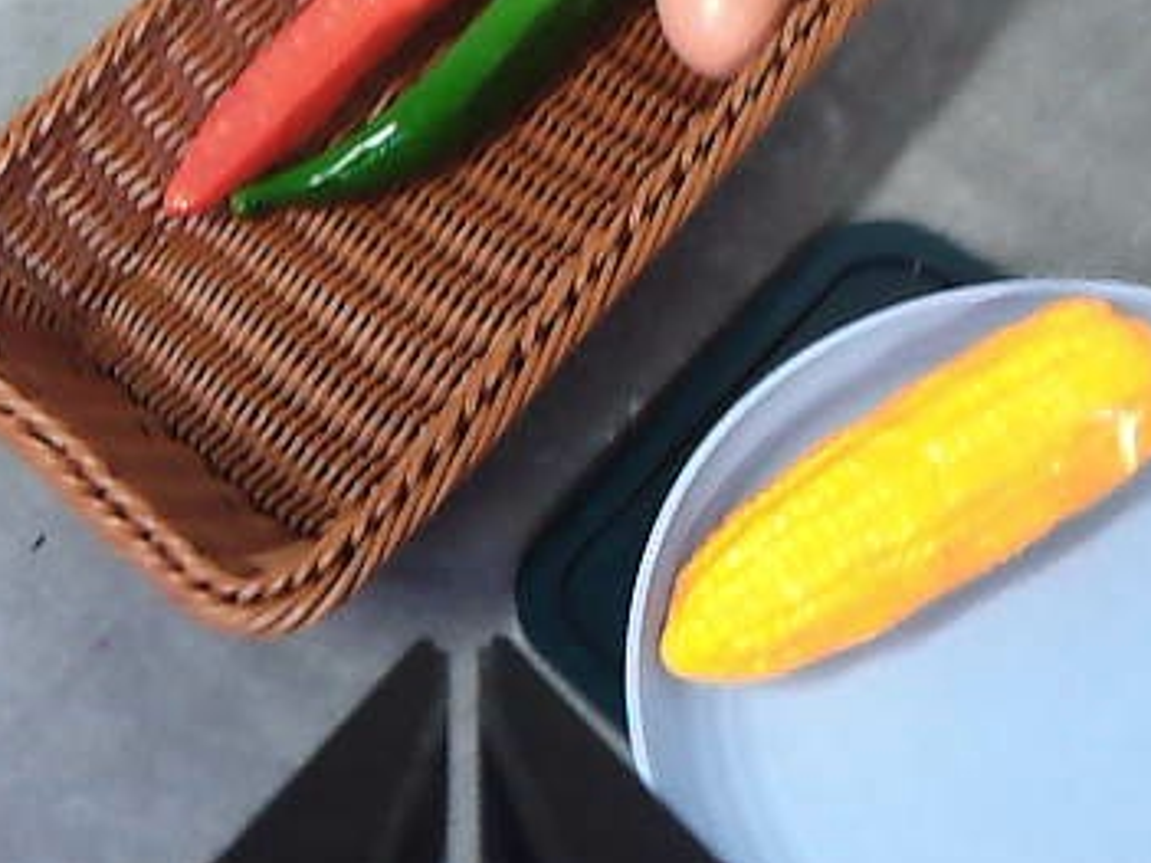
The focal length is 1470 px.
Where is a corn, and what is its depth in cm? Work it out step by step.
Pixel: (923, 484)
Edge pixels: (864, 419), (969, 585)
Apparent span = √((969 − 864)² + (585 − 419)²) = 196 px
Real span ≈ 4.5 cm
Depth = focal length × real span ÷ apparent span = 1470 × 4.5 ÷ 196 = 33.8 cm
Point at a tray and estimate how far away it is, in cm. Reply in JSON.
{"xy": [683, 438], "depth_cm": 40.7}
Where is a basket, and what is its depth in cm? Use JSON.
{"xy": [136, 497], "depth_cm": 37.8}
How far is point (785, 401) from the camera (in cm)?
37.6
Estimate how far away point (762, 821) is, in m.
0.35
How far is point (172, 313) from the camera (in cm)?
46.7
